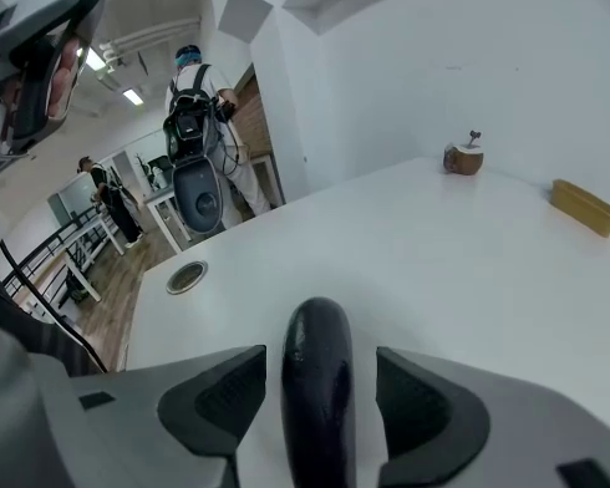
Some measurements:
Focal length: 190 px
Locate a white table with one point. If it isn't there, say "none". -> (476,274)
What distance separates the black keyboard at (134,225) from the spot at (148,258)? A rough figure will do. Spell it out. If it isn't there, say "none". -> none
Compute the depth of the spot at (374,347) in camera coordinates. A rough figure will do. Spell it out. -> Five inches.
